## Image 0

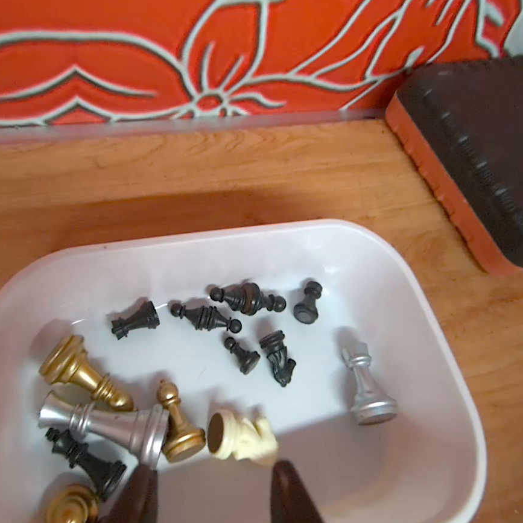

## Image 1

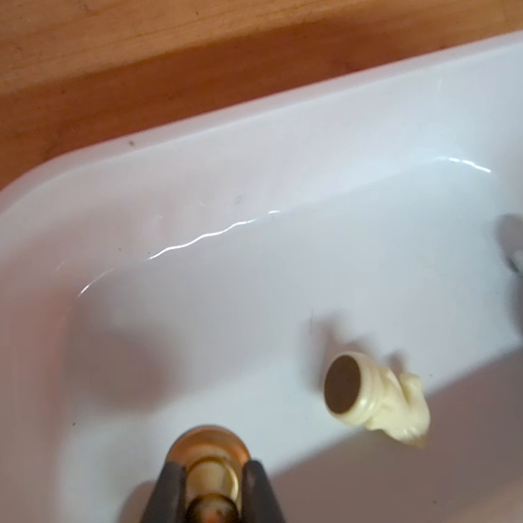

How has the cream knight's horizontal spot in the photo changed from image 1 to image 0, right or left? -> left
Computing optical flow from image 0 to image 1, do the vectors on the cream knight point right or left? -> right
